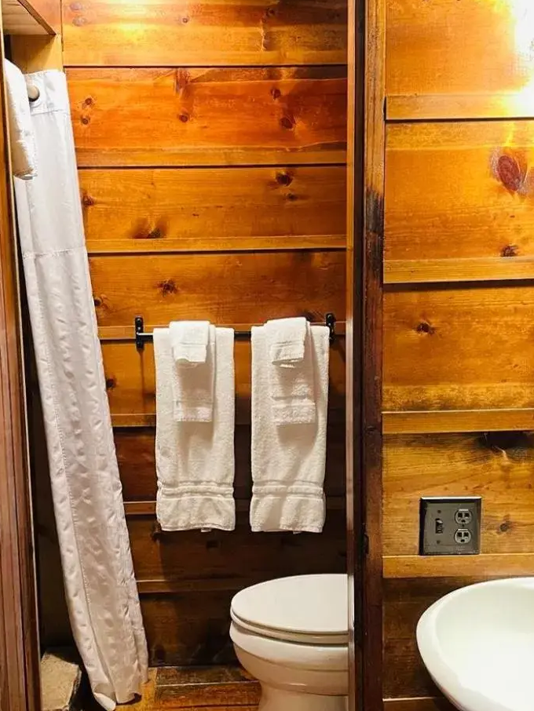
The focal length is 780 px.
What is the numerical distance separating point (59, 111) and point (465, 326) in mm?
1394

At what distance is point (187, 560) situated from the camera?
267cm

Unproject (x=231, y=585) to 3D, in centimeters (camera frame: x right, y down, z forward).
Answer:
(-12, 80, 269)

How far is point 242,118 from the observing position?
247cm

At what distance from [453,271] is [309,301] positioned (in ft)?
3.78

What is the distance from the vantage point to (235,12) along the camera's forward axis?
7.95 feet

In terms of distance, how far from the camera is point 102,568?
240 cm

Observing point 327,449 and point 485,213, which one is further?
point 327,449

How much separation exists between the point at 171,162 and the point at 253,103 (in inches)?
12.7

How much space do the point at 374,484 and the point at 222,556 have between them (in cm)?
135

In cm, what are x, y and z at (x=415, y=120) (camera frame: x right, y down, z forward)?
(27, -42, 139)

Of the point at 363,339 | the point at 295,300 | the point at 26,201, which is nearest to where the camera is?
the point at 363,339

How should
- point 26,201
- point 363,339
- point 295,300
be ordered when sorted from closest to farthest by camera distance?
point 363,339 → point 26,201 → point 295,300

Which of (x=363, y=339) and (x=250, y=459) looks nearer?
(x=363, y=339)

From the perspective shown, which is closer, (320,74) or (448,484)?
(448,484)

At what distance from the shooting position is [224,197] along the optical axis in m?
2.51

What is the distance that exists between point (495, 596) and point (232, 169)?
155cm

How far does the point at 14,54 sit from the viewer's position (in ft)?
7.63

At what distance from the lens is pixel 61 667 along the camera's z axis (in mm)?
2467

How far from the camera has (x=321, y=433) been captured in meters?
2.52

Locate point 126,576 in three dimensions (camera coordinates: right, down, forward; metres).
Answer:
(-0.45, 0.70, 2.47)

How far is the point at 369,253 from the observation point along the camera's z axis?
1.40m

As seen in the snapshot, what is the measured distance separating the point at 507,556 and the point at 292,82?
1.62 metres
